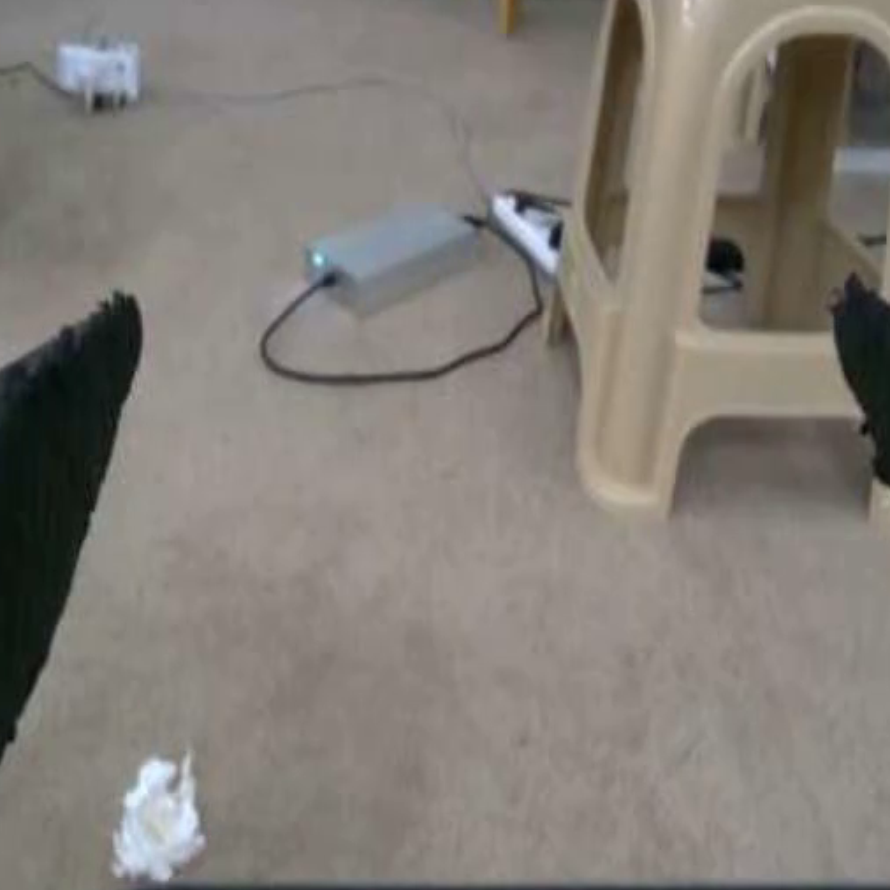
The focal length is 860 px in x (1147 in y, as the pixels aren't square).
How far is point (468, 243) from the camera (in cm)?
135.2
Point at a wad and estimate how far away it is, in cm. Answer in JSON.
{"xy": [160, 818], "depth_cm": 58.8}
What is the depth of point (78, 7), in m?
2.69
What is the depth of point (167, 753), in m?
0.67
